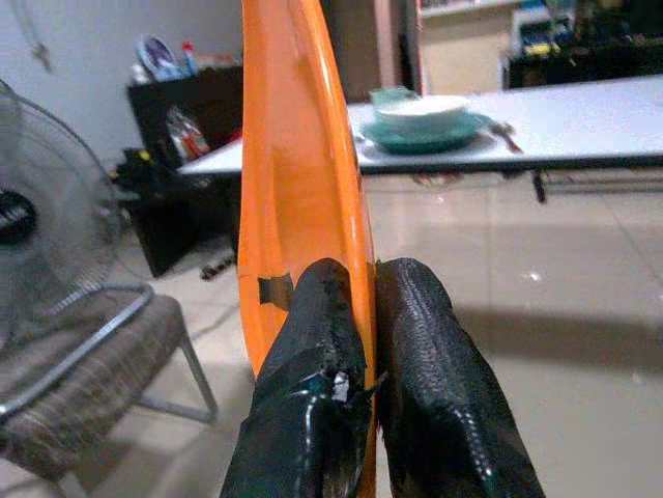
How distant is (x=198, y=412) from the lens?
3.654ft

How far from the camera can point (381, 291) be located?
80mm

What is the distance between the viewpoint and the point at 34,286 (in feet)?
2.540

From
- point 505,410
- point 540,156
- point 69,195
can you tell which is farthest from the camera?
point 69,195

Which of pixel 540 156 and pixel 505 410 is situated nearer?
pixel 505 410

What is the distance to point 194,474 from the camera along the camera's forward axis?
95.7cm

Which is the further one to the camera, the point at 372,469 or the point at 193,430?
the point at 193,430

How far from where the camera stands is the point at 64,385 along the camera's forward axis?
767 millimetres

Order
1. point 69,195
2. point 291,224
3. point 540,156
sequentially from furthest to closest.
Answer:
point 69,195 → point 540,156 → point 291,224

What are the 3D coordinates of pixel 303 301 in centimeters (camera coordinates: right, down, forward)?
(-0.5, 1.0, 7.5)

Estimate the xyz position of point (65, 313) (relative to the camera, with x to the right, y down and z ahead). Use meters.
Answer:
(-0.560, 0.142, 0.892)

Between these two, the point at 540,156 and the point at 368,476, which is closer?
the point at 368,476

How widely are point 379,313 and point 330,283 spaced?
11mm

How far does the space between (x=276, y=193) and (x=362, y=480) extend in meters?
0.148

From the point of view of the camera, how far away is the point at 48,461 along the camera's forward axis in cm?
73.0

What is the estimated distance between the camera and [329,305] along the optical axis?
0.071 m

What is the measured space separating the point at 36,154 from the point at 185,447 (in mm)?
737

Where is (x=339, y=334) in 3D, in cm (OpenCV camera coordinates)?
(0.2, 1.4, 6.7)

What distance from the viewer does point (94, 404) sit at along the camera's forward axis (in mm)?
797

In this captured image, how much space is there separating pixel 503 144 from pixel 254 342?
579 millimetres

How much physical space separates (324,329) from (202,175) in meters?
0.791

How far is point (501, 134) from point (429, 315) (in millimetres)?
734

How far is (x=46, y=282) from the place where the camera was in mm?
785
